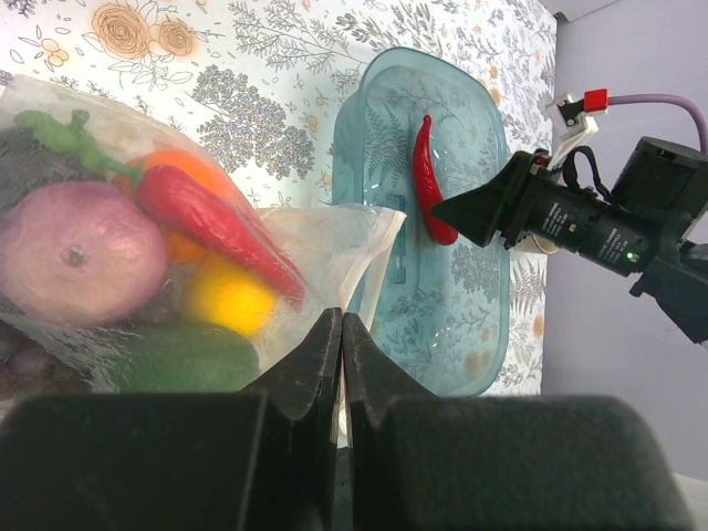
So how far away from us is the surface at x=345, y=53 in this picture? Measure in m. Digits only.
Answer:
0.464
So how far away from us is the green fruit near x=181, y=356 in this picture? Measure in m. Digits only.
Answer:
0.242
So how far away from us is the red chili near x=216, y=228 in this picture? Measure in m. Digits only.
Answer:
0.265
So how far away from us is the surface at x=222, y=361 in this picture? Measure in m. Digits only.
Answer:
0.252
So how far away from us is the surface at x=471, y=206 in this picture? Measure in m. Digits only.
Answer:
0.459
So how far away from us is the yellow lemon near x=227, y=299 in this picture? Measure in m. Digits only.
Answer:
0.274
